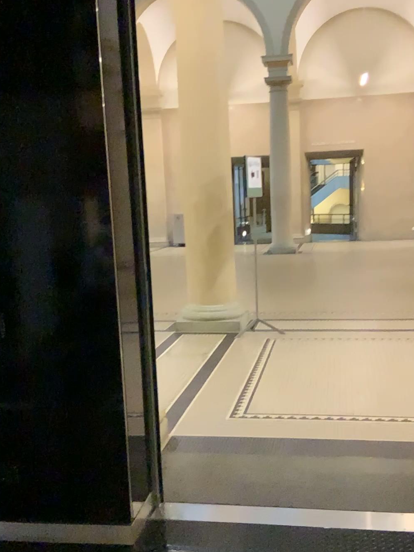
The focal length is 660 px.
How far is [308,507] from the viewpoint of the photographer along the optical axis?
116 inches

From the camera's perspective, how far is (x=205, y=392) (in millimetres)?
4699

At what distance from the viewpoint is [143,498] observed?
2964 millimetres

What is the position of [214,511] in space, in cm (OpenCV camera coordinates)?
(4, 106, 295)

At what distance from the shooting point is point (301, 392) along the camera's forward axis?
15.1 ft

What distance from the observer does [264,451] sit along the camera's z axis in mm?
3639

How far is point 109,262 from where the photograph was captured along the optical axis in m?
2.62

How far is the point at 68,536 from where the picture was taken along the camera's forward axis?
109 inches

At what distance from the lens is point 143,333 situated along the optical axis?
2.86m

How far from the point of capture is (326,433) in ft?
12.6
